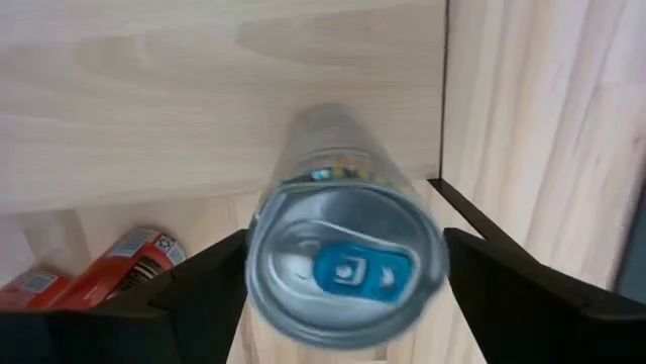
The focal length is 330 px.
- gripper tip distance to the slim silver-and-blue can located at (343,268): 2.0 cm.
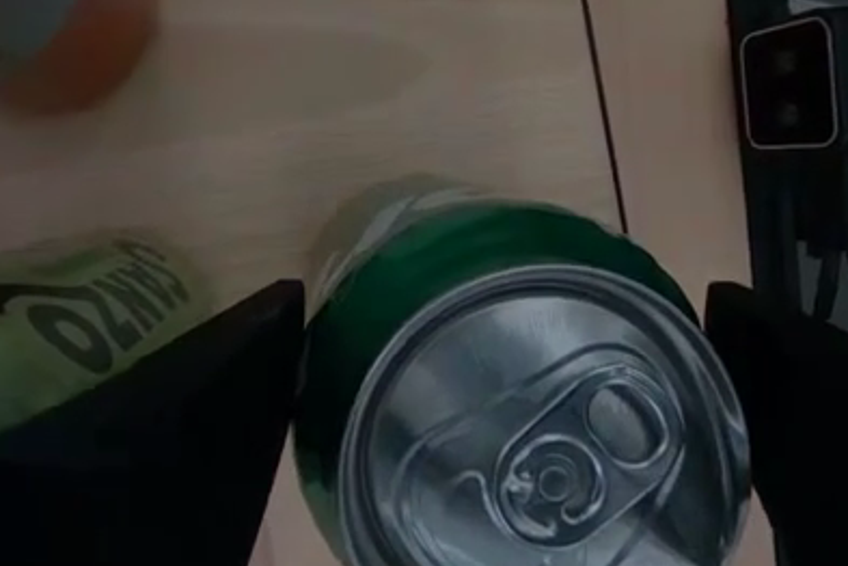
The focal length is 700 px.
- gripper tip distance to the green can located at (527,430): 2.3 cm.
